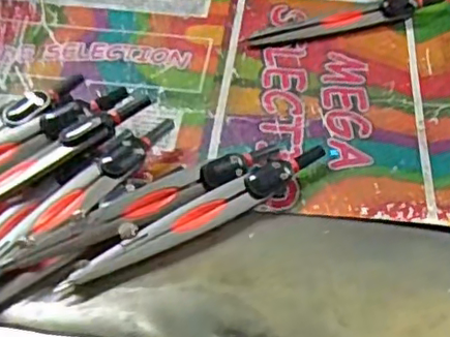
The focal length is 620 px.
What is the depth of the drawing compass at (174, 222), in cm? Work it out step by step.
Endpoints: (55, 287), (324, 151)
Real size ≈ 13.0 cm
Apparent size = √((324 - 55)² + (287 - 151)²) = 301 px
Depth = focal length × real size / apparent size = 620 × 13.0 / 301 = 26.8 cm
